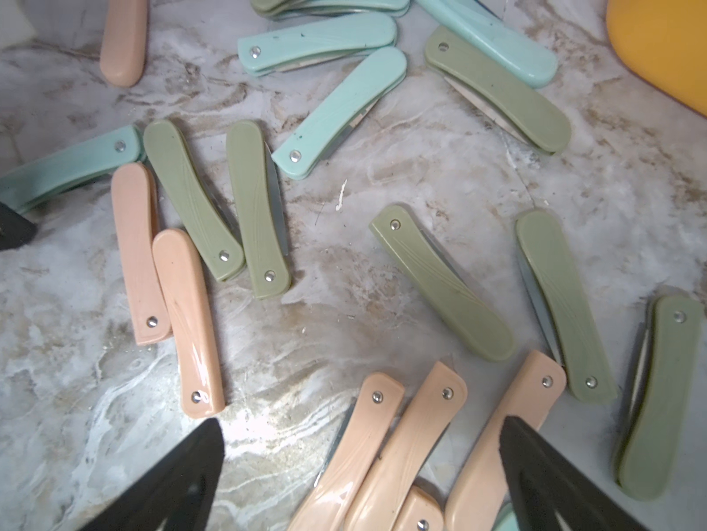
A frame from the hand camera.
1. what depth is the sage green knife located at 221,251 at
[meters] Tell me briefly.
The sage green knife located at 221,251 appears at a camera distance of 0.170 meters.
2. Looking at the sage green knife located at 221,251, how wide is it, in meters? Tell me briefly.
The sage green knife located at 221,251 measures 0.020 meters across.
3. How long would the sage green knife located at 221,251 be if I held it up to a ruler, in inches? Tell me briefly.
The longest measurement of the sage green knife located at 221,251 is around 3.9 inches.
